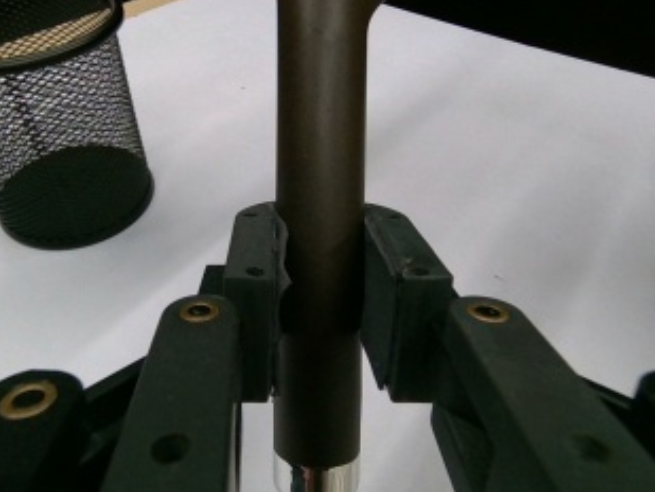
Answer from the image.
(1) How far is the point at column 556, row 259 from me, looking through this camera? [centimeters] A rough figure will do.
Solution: 25 cm from the camera.
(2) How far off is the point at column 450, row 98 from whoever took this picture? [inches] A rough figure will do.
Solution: It's roughly 14 in from the lens.
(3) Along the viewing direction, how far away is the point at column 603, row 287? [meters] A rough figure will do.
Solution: Maybe 0.24 m.
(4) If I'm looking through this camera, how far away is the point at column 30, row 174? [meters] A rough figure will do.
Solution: Approximately 0.19 m.
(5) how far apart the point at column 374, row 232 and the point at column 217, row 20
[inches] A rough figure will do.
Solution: About 16 in apart.
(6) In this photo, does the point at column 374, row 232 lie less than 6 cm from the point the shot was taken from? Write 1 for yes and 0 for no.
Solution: 0
